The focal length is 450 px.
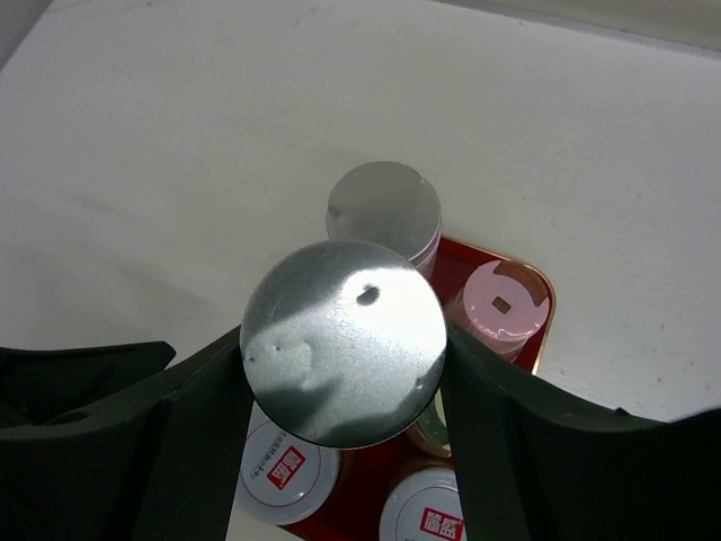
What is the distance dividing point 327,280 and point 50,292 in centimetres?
38.2

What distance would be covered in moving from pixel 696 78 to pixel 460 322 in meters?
0.361

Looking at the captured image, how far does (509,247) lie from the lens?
1.205 feet

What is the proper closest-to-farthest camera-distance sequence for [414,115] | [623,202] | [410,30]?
1. [623,202]
2. [414,115]
3. [410,30]

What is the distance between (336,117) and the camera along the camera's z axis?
0.424m

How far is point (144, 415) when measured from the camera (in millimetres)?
75

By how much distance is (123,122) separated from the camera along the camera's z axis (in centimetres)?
44.6

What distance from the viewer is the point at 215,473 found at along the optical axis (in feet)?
0.348

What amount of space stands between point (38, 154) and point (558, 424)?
1.768 feet

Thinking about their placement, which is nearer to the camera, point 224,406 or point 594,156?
point 224,406

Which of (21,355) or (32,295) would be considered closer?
(21,355)

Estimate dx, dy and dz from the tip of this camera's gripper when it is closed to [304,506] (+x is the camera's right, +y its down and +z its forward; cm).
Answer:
(-2.5, 10.2, 8.1)

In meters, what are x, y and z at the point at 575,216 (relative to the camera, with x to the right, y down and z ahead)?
(0.179, -0.049, 0.372)

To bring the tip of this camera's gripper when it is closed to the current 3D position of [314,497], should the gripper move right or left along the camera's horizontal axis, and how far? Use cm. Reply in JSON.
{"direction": "left", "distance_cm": 2.0}

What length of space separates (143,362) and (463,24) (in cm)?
42.9

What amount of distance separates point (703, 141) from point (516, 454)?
441 millimetres

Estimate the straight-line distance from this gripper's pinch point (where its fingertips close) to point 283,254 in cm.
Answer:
24.5

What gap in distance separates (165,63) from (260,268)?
0.265 m

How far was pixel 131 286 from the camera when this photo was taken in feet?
1.265

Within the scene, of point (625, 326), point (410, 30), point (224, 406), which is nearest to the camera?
point (224, 406)

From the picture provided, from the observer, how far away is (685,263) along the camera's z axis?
0.352 meters

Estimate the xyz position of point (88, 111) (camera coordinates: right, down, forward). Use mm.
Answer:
(-285, -170, 455)

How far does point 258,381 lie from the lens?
114 millimetres

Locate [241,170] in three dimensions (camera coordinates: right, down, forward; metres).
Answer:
(-0.113, -0.097, 0.414)

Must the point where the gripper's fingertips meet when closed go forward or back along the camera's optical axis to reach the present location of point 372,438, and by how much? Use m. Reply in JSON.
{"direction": "back", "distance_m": 0.034}

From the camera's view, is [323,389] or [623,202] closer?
[323,389]

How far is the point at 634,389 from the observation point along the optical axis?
325mm
